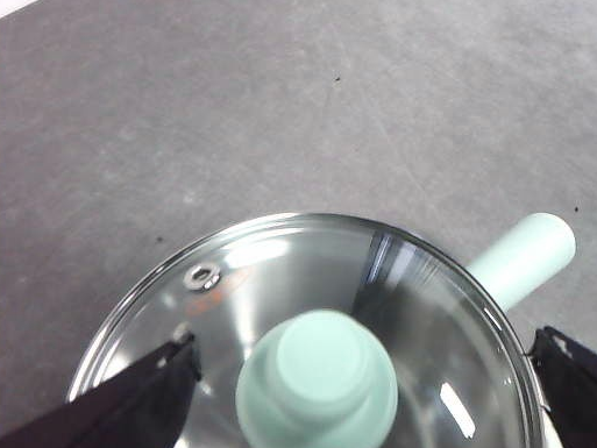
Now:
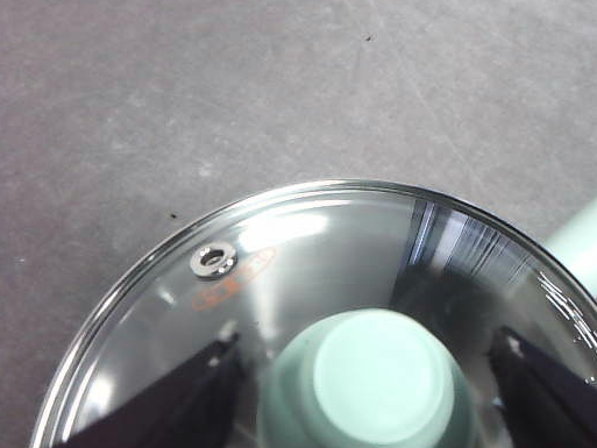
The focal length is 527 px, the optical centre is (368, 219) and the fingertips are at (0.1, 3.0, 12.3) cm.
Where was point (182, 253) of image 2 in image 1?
[177, 271]
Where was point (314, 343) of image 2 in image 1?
[277, 335]
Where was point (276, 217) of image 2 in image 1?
[253, 242]
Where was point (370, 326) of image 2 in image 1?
[318, 320]
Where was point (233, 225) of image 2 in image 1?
[217, 248]
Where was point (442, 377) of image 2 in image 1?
[367, 356]
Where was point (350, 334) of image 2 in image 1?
[303, 326]
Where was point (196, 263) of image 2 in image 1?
[188, 279]
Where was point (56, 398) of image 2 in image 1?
[82, 385]
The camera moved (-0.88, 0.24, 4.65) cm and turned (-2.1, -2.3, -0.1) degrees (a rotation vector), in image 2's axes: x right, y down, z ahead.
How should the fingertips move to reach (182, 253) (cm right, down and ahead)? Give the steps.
Match in image 1: (177, 271)
Lens distortion: small, but the shift is too small to rely on once the turn is undone
Estimated depth ≈ 16.0 cm
Right of the camera = (x - centre x) · depth / focal length = (182 - 368) · 16.0 / 527 = -5.6 cm
Down from the camera = (y - centre y) · depth / focal length = (253 - 219) · 16.0 / 527 = 1.0 cm
Offset = (right, down, depth) - fingertips = (-5.6, 1.0, 16.0) - (0.1, 3.0, 12.3) = (-5.7, -2.0, 3.7) cm
Between the fingers? no
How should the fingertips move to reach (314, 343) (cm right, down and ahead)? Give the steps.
Match in image 1: (277, 335)
Lens distortion: small
With the camera's turn undone = (277, 335) rotated by (2.1, 2.3, 0.1) degrees = (299, 314)
Disparity in y = 314 - 343 = -29 px
Pixels from centre = 314 - 219 = 95 px
Depth = (focal length · move down - pixels from centre · move ahead) / disparity = (527 · 0.24 - 95 · 4.65) / (-29) = (126.48 - 441.75) / (-29) = -315.27 / (-29) = 10.9 cm
Right of the camera = (x - centre x) · depth / focal length = (314 - 368) · 10.9 / 527 = -1.1 cm
Down from the camera = (y - centre y) · depth / focal length = (343 - 219) · 10.9 / 527 = 2.6 cm
Offset = (right, down, depth) - fingertips = (-1.1, 2.6, 10.9) - (0.1, 3.0, 12.3) = (-1.2, -0.4, -1.4) cm
Between the fingers? yes
